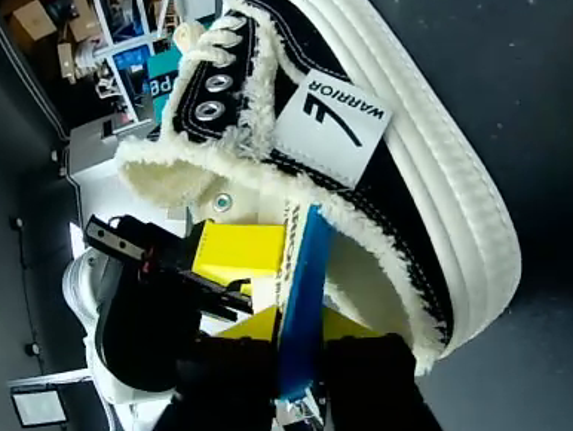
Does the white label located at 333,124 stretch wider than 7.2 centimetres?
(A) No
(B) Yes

(A)

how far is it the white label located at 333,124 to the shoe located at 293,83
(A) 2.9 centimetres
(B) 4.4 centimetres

(A)

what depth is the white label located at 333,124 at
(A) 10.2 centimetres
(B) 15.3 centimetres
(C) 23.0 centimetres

(A)

